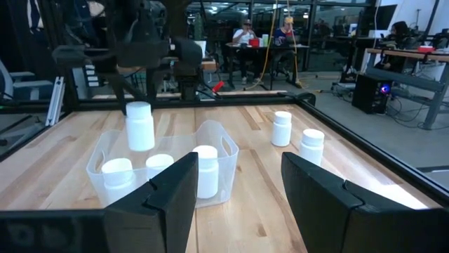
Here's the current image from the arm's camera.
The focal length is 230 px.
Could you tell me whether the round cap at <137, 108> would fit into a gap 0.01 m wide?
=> no
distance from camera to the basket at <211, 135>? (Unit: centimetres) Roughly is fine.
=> That's 42 cm.
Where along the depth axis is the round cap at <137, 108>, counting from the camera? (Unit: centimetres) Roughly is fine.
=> The depth is 33 cm.
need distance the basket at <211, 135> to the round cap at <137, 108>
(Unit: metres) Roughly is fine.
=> approx 0.14 m
